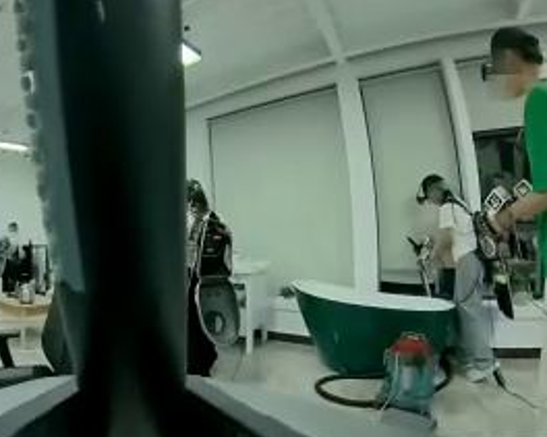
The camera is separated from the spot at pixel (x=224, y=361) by 2.6 m.
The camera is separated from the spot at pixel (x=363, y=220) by 3.1 m.
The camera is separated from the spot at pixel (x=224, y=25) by 2.6 m.
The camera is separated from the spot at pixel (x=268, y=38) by 2.9 m.
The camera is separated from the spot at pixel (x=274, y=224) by 3.5 m.
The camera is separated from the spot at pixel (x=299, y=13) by 2.6 m.
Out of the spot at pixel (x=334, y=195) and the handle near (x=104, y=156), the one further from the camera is the spot at pixel (x=334, y=195).
